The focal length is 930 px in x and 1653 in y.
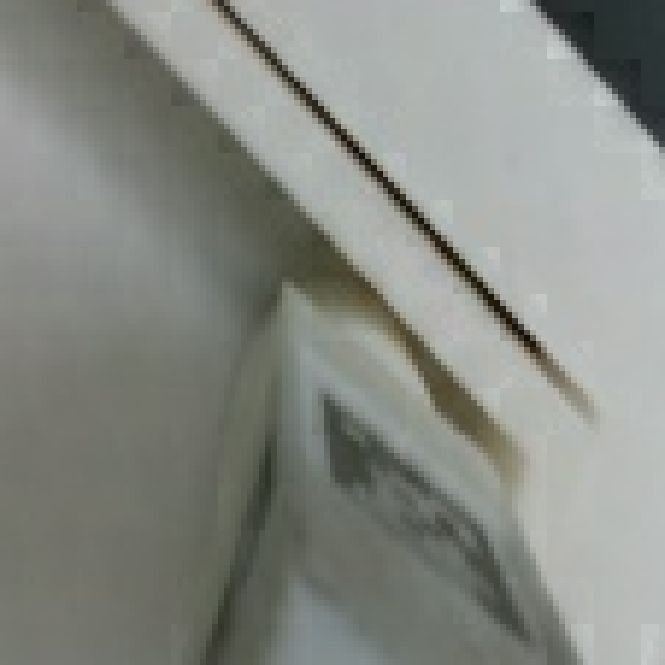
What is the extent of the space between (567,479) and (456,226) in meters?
0.025

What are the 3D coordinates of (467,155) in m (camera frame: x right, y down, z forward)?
(0.018, -0.013, 0.121)

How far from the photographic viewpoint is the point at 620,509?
0.413ft

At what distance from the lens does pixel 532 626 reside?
0.083 metres

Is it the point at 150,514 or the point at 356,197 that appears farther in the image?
the point at 150,514

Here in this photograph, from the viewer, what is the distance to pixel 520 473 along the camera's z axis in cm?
12.6

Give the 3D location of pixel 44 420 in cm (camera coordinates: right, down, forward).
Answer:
(-4.6, 0.8, 14.7)

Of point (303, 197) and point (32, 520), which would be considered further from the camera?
point (32, 520)

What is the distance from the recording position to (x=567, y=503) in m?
0.126

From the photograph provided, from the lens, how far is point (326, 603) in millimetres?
61

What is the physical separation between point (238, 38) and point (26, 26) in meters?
0.040

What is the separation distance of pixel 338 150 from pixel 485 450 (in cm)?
3.1

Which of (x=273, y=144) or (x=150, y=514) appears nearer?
(x=273, y=144)

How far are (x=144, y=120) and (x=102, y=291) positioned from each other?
16 millimetres

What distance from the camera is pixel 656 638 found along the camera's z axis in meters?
0.127

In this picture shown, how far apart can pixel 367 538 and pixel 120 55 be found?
8.4cm

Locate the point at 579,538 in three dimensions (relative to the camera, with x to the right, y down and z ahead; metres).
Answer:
(0.033, 0.016, 0.126)

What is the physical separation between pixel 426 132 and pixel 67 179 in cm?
5.8

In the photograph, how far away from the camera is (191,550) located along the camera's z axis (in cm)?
14.9

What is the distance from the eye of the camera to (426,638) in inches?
2.68

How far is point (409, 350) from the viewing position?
129mm
